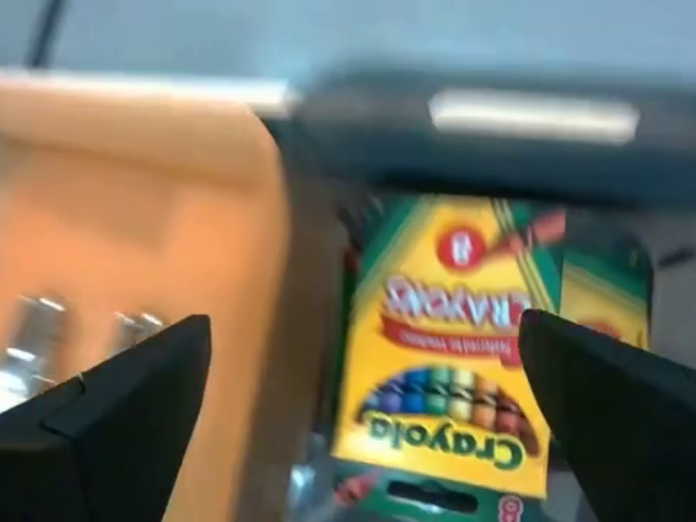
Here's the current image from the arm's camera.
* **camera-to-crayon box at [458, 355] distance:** 6.5 inches.
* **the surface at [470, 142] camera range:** 6.1 inches.
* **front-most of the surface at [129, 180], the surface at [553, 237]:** The surface at [553, 237].
